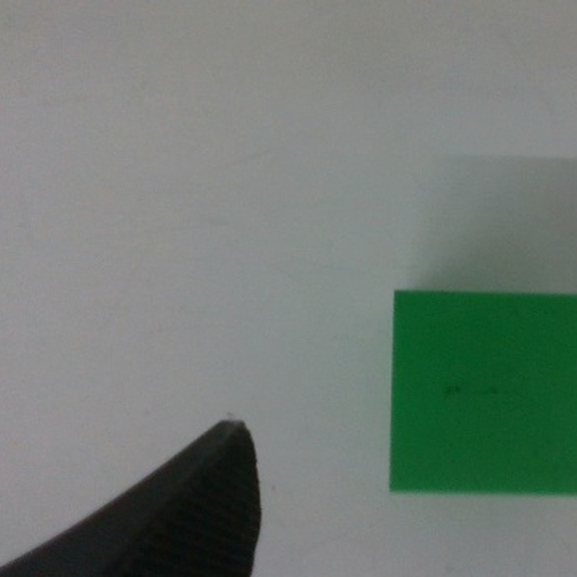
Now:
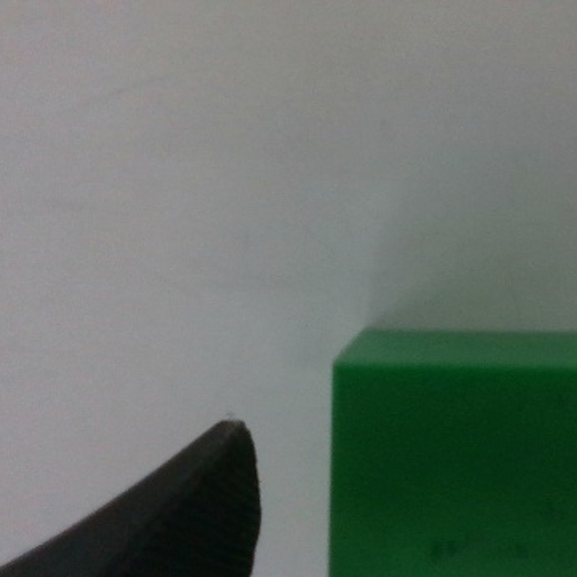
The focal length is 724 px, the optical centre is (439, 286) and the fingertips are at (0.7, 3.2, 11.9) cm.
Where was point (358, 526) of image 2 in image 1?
[407, 377]
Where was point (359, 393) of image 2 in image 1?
[408, 304]
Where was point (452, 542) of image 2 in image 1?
[457, 386]
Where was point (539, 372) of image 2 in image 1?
[507, 299]
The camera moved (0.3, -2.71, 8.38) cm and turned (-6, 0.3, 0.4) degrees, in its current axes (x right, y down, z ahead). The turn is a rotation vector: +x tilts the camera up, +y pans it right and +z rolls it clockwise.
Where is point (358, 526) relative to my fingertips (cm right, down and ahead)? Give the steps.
Match in image 1: (407, 377)
Lens distortion: small
With the camera's turn undone = (407, 377) rotated by (6, -0.3, -0.4) degrees = (404, 301)
Shift in y = 301 − 526 = -225 px
Pixels from centre = 301 − 286 = 15 px
Depth = (focal length × move down − pixels from centre × move ahead) / shift = (724 × (-2.71) − 15 × 8.38) / (-225) = (-1962.04 − 125.7) / (-225) = -2087.74 / (-225) = 9.3 cm
Right of the camera = (x − centre x) × depth / focal length = (358 − 439) × 9.3 / 724 = -1.0 cm
Down from the camera = (y − centre y) × depth / focal length = (526 − 286) × 9.3 / 724 = 3.1 cm
Offset = (right, down, depth) − fingertips = (-1.0, 3.1, 9.3) − (0.7, 3.2, 11.9) = (-1.7, -0.1, -2.6) cm
Would closing now pinch that exact spot? yes
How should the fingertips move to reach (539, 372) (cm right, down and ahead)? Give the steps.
Match in image 1: (507, 299)
Lens distortion: small
With the camera's turn undone = (507, 299) rotated by (6, -0.3, -0.4) degrees = (503, 223)
Shift in y = 223 − 372 = -149 px
Pixels from centre = 223 − 286 = -63 px
Depth = (focal length × move down − pixels from centre × move ahead) / shift = (724 × (-2.71) − (-63) × 8.38) / (-149) = (-1962.04 − (-527.94)) / (-149) = -1434.1 / (-149) = 9.6 cm
Right of the camera = (x − centre x) × depth / focal length = (539 − 439) × 9.6 / 724 = 1.3 cm
Down from the camera = (y − centre y) × depth / focal length = (372 − 286) × 9.6 / 724 = 1.1 cm
Offset = (right, down, depth) − fingertips = (1.3, 1.1, 9.6) − (0.7, 3.2, 11.9) = (0.6, -2.1, -2.3) cm
Would closing now pinch that exact spot? no
